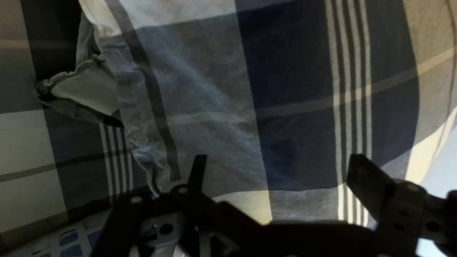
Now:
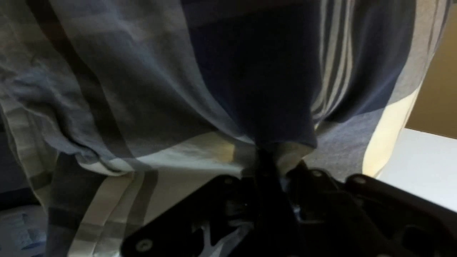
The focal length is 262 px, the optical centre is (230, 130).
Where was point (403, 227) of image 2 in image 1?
on the gripper
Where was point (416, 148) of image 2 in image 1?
out of view
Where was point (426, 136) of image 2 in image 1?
out of view
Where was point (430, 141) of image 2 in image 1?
out of view
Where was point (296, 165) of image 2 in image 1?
on the gripper
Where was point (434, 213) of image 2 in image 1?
on the gripper
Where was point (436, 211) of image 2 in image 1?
on the gripper
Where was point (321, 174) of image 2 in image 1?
on the gripper
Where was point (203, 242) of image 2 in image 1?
on the gripper
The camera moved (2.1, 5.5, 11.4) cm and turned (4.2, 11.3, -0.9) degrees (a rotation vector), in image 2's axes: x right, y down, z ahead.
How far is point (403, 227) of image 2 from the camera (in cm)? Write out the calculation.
In image 1: it moves with the camera, so can't triangulate
Depth: about 10.3 cm
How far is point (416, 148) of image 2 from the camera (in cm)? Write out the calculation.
In image 1: out of view, so can't triangulate
Depth: about 99.5 cm
